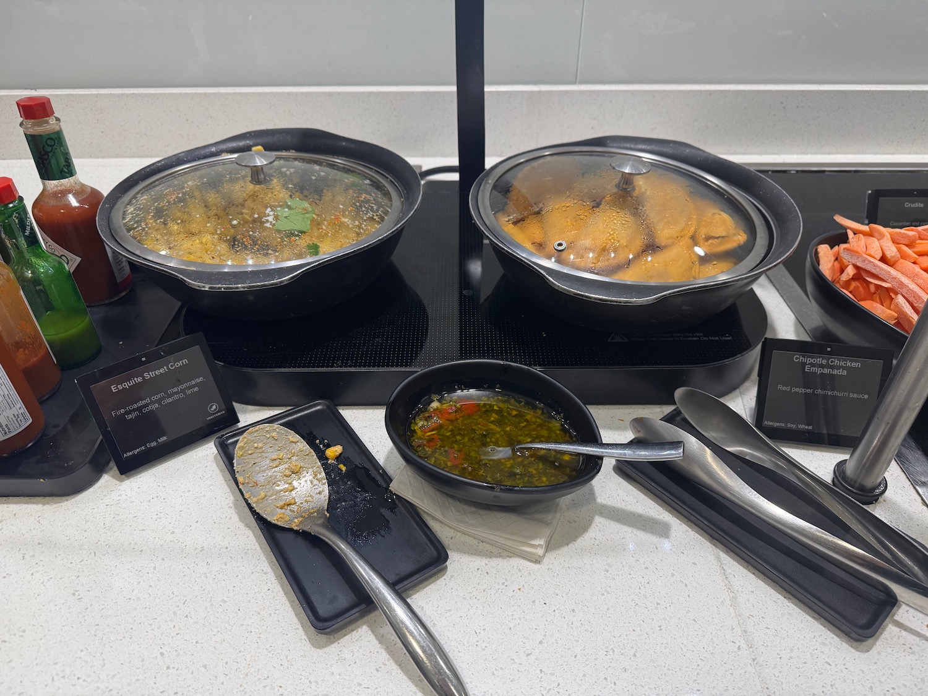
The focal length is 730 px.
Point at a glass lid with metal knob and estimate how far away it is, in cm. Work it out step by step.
Pixel: (255, 209)
Edges: (111, 223), (400, 198)
Size in pixels = √((400 - 111)² + (223 - 198)²) = 290 px
Physical size ≈ 25.7 cm
Depth = focal length × physical size / size in pixels = 730 × 25.7 / 290 = 64.7 cm
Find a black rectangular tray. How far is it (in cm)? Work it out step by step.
Pixel: (768, 540)
Edges: (618, 462), (883, 620)
Size in pixels = √((883 - 618)² + (620 - 462)²) = 309 px
Physical size ≈ 21.9 cm
Depth = focal length × physical size / size in pixels = 730 × 21.9 / 309 = 51.7 cm
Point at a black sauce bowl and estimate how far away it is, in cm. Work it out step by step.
Pixel: (506, 384)
Edges: (388, 403), (601, 440)
Size in pixels = √((601 - 388)² + (440 - 403)²) = 216 px
Physical size ≈ 16.5 cm
Depth = focal length × physical size / size in pixels = 730 × 16.5 / 216 = 55.8 cm
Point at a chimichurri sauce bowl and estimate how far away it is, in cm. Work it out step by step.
Pixel: (471, 423)
Edges: (386, 410), (601, 458)
Size in pixels = √((601 - 386)² + (458 - 410)²) = 220 px
Physical size ≈ 16.7 cm
Depth = focal length × physical size / size in pixels = 730 × 16.7 / 220 = 55.4 cm
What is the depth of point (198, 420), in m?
0.592
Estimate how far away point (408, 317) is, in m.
0.678
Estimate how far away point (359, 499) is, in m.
0.542
